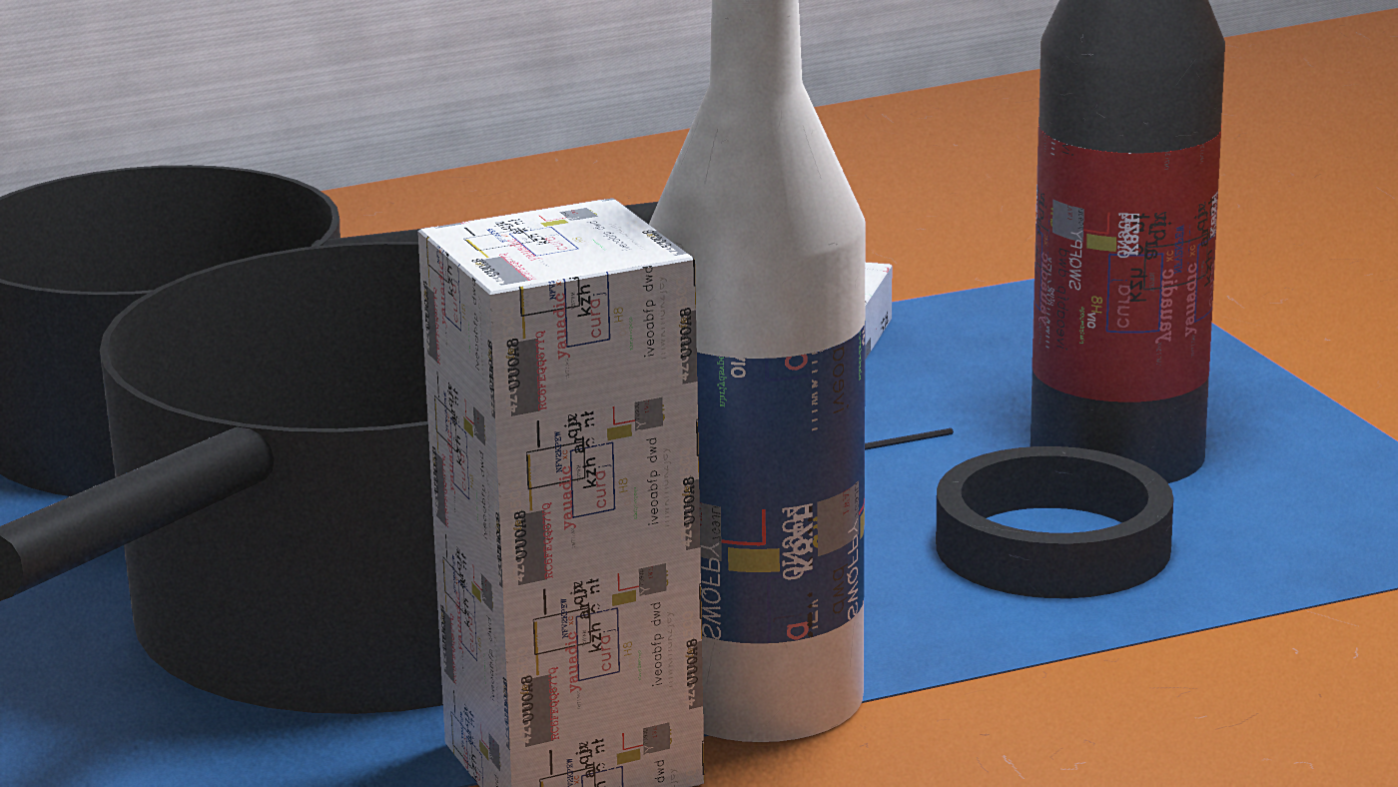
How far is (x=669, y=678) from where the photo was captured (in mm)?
1100

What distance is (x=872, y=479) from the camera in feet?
4.474

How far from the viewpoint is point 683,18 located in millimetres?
1882

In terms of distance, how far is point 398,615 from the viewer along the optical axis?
1161 millimetres

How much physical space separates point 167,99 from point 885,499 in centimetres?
58.9

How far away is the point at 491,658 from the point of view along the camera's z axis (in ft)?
3.556

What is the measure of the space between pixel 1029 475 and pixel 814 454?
0.237 metres

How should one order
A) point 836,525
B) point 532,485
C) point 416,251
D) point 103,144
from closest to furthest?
1. point 532,485
2. point 836,525
3. point 416,251
4. point 103,144

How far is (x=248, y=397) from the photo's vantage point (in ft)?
4.309

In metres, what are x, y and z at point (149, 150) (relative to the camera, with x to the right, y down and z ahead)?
(-0.304, -0.135, 1.756)

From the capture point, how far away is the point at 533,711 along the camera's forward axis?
1.081 metres

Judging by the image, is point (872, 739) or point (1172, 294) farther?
point (1172, 294)

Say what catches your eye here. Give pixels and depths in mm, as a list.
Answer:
- box (565,497): 1057 mm

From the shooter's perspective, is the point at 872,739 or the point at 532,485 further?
the point at 872,739

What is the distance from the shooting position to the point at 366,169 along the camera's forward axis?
182.1 cm

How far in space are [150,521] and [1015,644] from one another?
0.349 m

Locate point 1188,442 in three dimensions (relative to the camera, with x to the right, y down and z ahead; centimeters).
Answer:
(20.9, 2.1, 135.5)

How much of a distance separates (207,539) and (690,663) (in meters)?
0.192
